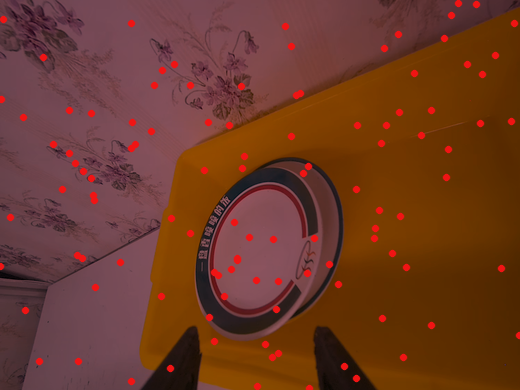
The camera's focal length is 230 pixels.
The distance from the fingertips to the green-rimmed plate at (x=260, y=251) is 163 mm.
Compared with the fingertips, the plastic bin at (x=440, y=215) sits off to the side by 179 mm to the right.
